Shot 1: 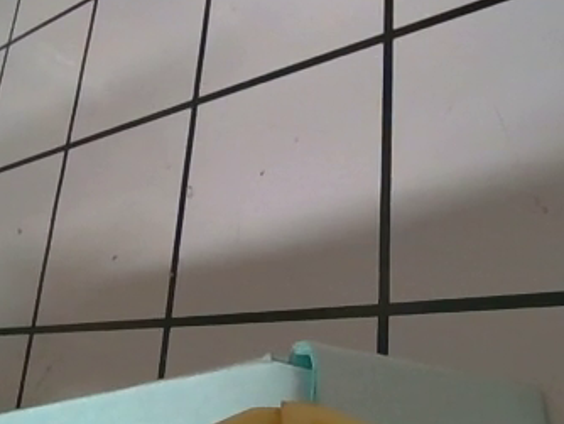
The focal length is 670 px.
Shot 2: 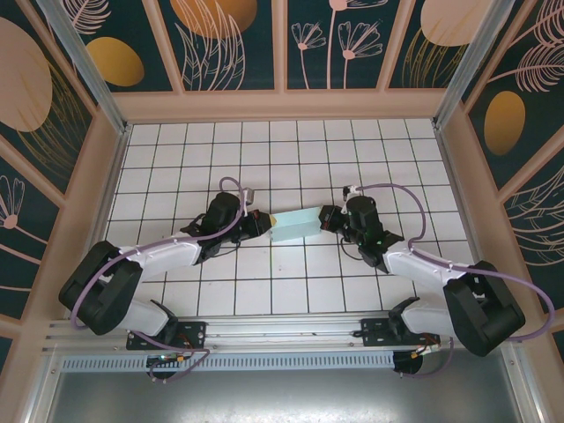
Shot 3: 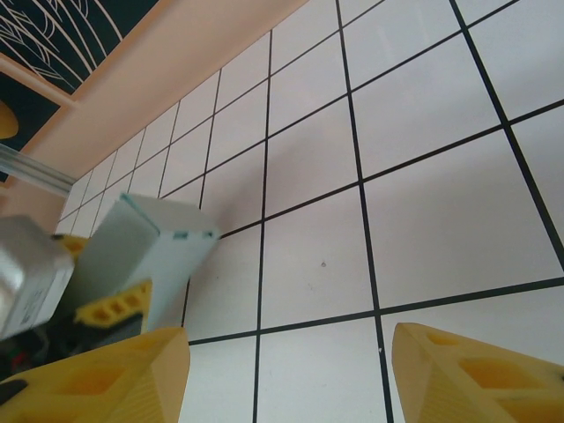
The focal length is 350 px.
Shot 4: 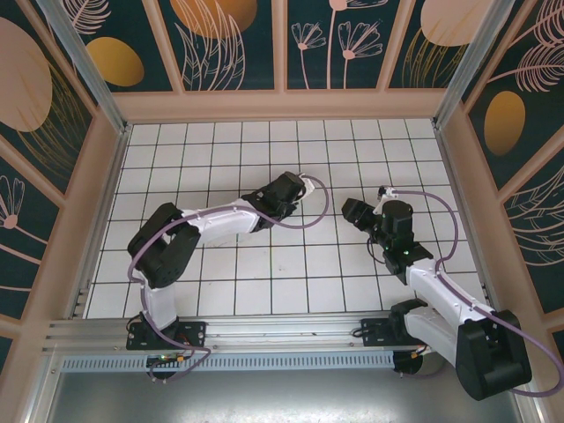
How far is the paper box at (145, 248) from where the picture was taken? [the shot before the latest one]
Maybe 224 mm.
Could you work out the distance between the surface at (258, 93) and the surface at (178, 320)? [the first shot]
Around 99 mm, point to point.
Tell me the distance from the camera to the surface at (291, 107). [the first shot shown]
Roughly 264 mm from the viewpoint.
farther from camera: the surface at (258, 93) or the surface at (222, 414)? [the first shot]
My answer is the surface at (258, 93).
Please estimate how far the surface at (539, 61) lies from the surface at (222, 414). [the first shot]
Roughly 152 mm.
